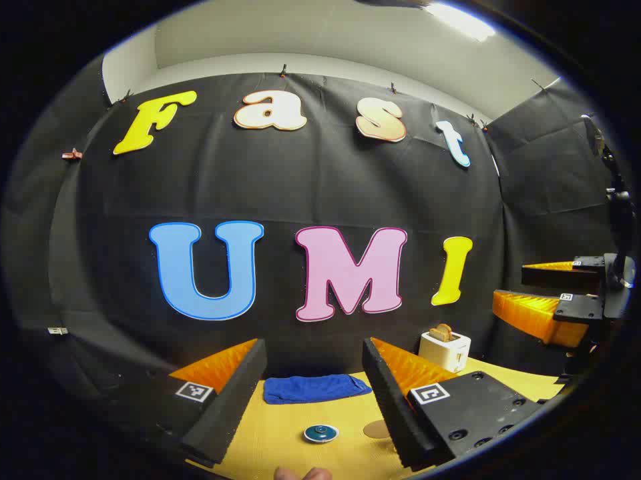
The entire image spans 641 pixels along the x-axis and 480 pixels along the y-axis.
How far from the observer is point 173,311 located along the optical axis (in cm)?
50.0

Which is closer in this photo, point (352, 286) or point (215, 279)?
point (215, 279)

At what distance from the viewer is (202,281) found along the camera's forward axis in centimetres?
51.9

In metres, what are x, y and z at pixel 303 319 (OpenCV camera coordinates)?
(-0.050, 0.275, 0.606)

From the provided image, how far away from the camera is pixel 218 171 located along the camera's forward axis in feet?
1.848

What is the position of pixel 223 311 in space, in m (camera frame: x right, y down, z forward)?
(-0.277, 0.233, 0.534)

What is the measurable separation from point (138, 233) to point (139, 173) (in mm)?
250

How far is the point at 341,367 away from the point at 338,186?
723mm

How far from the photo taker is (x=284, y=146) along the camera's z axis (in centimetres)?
62.9

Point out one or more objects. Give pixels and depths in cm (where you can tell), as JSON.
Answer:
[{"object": "folded blue cloth", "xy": [314, 388], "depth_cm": 58.0}, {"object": "white toaster", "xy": [445, 349], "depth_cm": 55.5}, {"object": "flat brown coaster", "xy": [376, 430]}, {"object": "teacup lid", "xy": [321, 434]}, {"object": "yellow table", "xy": [284, 427]}]

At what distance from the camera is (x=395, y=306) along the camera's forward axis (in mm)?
662

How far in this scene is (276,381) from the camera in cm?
60.5

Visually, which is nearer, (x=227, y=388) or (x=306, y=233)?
(x=227, y=388)

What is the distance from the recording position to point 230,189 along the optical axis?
567 millimetres

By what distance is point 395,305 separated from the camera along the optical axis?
0.662 m

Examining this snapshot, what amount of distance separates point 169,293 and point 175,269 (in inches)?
3.25

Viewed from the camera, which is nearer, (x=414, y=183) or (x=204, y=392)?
(x=204, y=392)

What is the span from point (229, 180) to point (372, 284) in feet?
1.875
